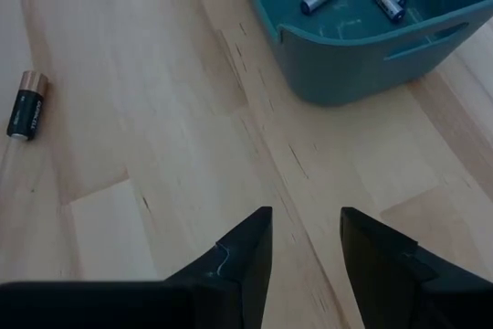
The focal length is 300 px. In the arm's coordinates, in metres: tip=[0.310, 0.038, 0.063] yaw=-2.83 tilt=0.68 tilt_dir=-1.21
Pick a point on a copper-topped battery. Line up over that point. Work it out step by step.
Copper-topped battery: pixel (26, 104)
Where the gripper would land: (299, 235)
Offset right in the image ≈ -0.184 m
Offset up in the image ≈ 0.085 m
Image right, in the arm's axes = (cos(yaw), sin(yaw)) = (cos(-2.83), sin(-2.83)) = (-0.952, -0.307)
Image up, in the arm's axes = (-sin(yaw), cos(yaw)) = (0.307, -0.952)
Move = offset right × image right + offset up × image up = -0.184 × (-0.952, -0.307) + 0.085 × (0.307, -0.952) = (0.201, -0.024) m
New position = tip + move = (0.310, 0.038) + (0.201, -0.024) = (0.511, 0.014) m
Length of the move = √(0.201² + (-0.024)²) = 0.202 m
Already lined up (within 0.02 m)? 0.202 ≥ 0.02, so no
